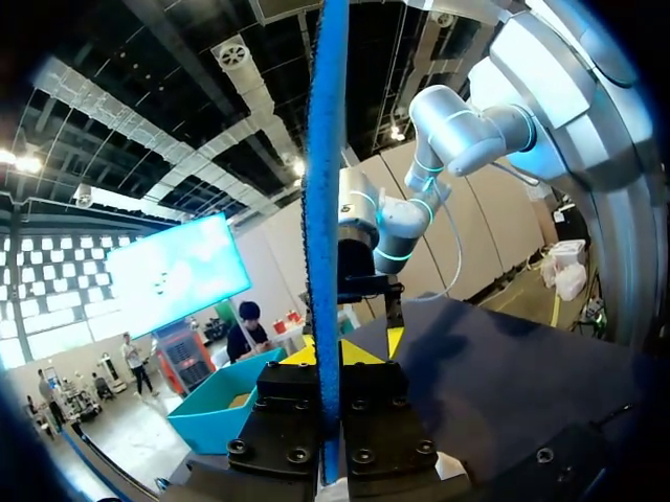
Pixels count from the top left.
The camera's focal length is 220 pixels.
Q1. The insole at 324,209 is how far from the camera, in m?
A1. 0.049 m.

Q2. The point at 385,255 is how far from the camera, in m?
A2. 0.476 m.

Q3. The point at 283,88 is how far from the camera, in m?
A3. 3.852 m.

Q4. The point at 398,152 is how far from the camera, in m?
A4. 2.011 m.

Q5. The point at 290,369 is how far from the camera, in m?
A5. 0.081 m.

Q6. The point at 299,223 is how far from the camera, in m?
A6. 2.334 m.

